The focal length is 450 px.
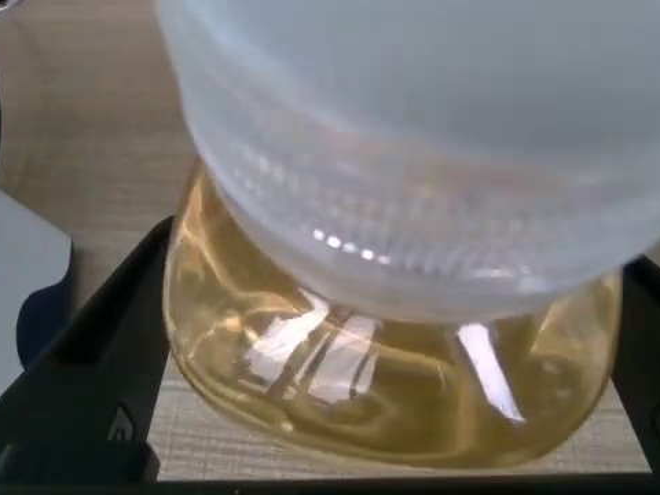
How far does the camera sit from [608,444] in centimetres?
17.3

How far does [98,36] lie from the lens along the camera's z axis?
0.960ft

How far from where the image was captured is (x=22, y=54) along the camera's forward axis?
0.29 meters

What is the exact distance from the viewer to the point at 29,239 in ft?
0.59

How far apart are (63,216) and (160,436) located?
123 mm

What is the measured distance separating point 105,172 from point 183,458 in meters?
0.15

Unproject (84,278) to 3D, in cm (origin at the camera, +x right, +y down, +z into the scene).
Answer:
(-11.7, 1.5, 21.4)

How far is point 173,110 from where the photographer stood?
0.26 metres

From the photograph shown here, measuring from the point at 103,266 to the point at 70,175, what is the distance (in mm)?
63

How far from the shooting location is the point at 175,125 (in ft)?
0.84

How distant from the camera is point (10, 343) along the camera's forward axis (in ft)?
0.52

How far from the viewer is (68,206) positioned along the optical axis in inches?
9.16

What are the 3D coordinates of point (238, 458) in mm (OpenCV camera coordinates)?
(-37, 85, 179)

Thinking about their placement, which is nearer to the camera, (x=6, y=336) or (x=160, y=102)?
(x=6, y=336)

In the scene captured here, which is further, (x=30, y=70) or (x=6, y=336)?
(x=30, y=70)

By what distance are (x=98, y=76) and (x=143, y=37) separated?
0.04 m

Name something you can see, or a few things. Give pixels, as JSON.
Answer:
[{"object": "bottle", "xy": [393, 343]}]

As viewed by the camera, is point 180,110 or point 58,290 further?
point 180,110
